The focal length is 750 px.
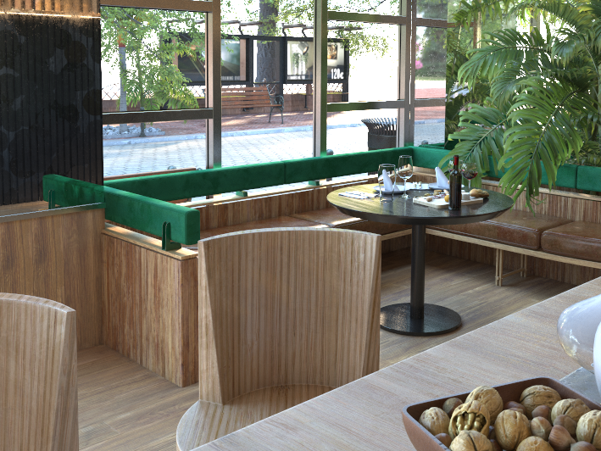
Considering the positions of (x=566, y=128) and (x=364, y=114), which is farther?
(x=364, y=114)

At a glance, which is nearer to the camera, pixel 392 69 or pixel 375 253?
pixel 375 253

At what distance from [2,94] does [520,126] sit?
10.8ft

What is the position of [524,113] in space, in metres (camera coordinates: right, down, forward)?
(1.56, -0.78, 5.12)

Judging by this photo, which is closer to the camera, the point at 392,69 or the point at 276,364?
the point at 276,364

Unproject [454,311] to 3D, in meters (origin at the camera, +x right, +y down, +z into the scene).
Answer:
(0.95, 0.53, 4.67)

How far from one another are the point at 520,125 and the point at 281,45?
5.89 feet

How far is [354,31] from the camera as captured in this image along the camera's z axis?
579 cm

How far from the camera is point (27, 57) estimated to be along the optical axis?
376 centimetres

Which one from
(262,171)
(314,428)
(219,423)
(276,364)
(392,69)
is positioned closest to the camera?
(314,428)

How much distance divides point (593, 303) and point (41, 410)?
3.31ft

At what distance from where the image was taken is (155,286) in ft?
12.5

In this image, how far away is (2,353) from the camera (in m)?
1.46

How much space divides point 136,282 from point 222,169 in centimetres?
122

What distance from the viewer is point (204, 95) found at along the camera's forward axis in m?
4.99

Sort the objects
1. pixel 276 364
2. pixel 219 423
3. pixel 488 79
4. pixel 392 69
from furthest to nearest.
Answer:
pixel 392 69 → pixel 488 79 → pixel 276 364 → pixel 219 423

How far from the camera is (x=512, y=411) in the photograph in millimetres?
638

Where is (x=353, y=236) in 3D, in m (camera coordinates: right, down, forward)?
(0.14, 0.03, 1.95)

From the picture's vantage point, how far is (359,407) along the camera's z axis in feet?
3.76

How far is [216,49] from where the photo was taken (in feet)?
16.1

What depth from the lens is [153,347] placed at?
3.92 meters

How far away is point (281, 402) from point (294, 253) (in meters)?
0.37

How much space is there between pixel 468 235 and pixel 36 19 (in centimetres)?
313
